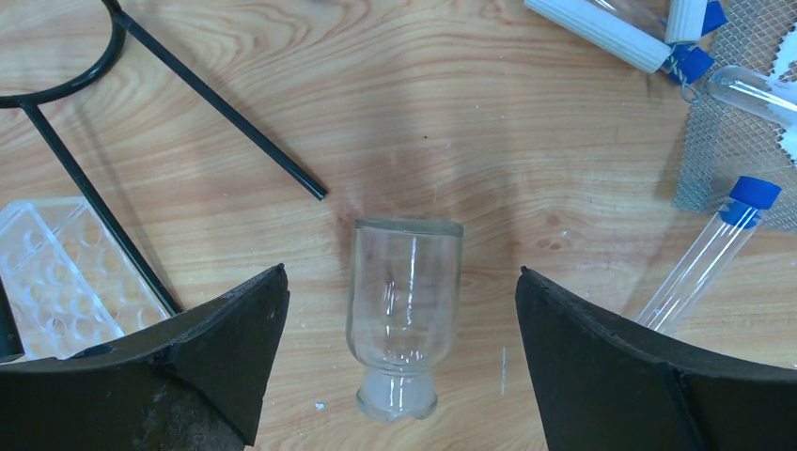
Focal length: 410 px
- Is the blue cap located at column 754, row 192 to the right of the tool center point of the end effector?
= Yes.
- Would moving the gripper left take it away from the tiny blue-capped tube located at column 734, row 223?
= Yes.
